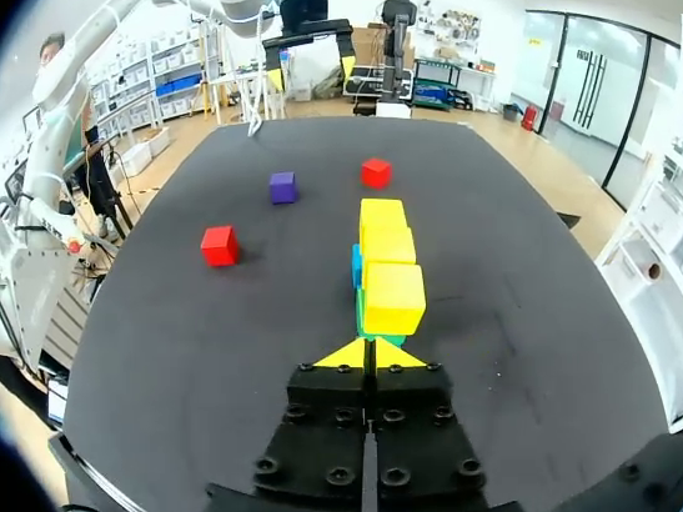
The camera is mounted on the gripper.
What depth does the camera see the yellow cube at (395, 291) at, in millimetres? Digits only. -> 134
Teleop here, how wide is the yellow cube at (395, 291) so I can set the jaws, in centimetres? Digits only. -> 3.0
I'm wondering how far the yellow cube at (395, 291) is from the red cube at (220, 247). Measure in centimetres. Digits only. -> 18.8
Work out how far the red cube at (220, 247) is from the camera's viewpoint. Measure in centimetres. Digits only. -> 22.5
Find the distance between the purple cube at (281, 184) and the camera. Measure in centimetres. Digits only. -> 30.8
